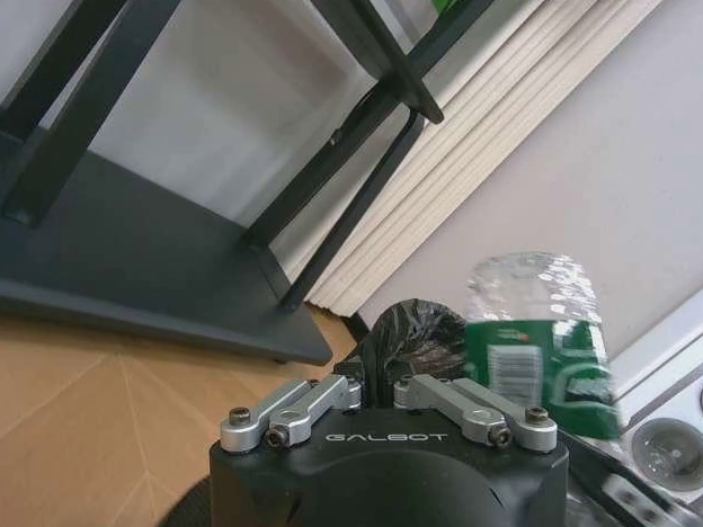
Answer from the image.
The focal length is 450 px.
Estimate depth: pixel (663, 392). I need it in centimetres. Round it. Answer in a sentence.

Pixel (663, 392) sits 100 cm from the camera.

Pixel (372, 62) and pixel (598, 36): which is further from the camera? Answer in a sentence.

For pixel (372, 62) versus pixel (598, 36), the deeper object is pixel (598, 36).

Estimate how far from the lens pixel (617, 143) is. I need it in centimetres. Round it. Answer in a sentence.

Seen from the camera, pixel (617, 143) lies at a depth of 117 cm.

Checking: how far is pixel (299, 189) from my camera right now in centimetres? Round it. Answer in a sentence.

The image puts pixel (299, 189) at a depth of 105 cm.

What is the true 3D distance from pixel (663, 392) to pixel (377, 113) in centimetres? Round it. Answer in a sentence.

Between pixel (663, 392) and pixel (377, 113), the distance is 90 cm.

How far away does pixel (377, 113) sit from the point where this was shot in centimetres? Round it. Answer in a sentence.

Looking through the camera, pixel (377, 113) is about 100 cm away.

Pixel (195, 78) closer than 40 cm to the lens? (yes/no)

No

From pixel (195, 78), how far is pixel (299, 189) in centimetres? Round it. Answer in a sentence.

distance from pixel (195, 78) to pixel (299, 189) is roughly 32 cm

